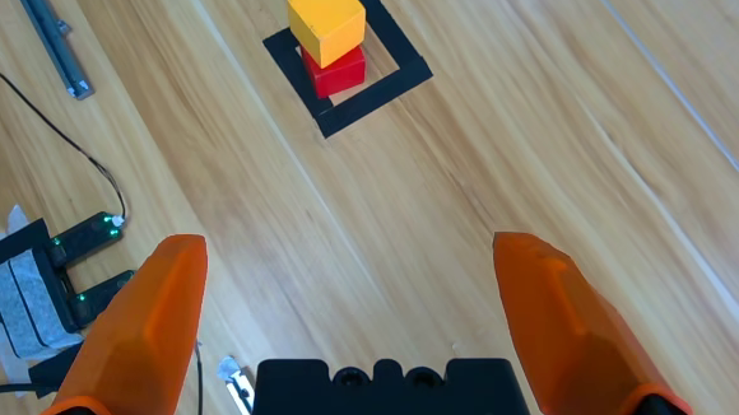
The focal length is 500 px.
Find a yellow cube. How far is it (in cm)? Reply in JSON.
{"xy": [328, 19], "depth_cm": 32.9}
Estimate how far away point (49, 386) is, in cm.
36.9
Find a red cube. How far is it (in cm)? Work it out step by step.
Location: (339, 73)
Edges: (308, 72), (365, 72)
Size in pixels = 365 − 308 = 57 px
Actual size ≈ 4.5 cm
Distance from the camera = focal length × actual size ÷ size in pixels = 500 × 4.5 ÷ 57 = 39.5 cm
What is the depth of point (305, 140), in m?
0.400
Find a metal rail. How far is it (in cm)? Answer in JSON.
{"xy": [31, 1], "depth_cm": 41.6}
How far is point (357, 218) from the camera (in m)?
0.388
